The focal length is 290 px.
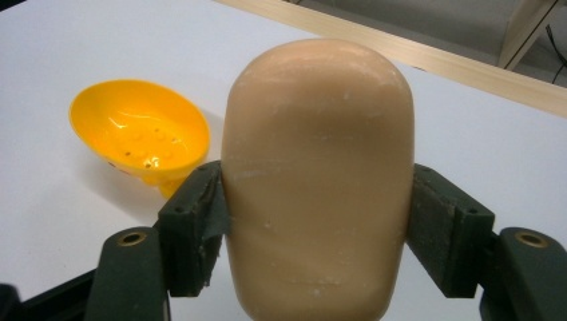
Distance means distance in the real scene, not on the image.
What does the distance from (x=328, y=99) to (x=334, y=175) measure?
0.064 ft

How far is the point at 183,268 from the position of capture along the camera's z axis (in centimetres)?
6.8

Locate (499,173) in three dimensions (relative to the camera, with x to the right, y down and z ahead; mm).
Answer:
(195, 12, 260)

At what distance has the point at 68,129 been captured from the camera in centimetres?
28.8

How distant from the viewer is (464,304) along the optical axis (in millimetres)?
200

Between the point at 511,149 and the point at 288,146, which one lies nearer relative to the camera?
the point at 288,146

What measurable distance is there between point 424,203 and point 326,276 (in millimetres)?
34

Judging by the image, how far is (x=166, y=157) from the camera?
9.36 inches

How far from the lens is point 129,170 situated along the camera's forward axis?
21.2cm

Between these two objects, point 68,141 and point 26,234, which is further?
point 68,141

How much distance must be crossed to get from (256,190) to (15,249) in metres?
0.248

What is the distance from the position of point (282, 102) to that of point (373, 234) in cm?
4.4

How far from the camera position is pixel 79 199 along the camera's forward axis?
0.243 meters

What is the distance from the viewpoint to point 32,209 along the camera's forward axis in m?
0.239

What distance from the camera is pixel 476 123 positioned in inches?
11.52

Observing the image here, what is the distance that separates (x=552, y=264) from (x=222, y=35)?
1.289ft

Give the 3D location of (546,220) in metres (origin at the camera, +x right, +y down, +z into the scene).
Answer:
(0.214, 0.049, 0.234)

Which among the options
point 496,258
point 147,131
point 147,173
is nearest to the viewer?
point 496,258

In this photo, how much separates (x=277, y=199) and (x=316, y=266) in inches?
0.87

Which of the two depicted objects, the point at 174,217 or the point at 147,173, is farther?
the point at 147,173

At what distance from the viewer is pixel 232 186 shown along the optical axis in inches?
3.30

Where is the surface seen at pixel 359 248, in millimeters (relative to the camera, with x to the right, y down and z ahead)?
(21, 25, 81)

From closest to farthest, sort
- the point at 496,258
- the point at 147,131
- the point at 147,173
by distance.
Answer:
1. the point at 496,258
2. the point at 147,173
3. the point at 147,131
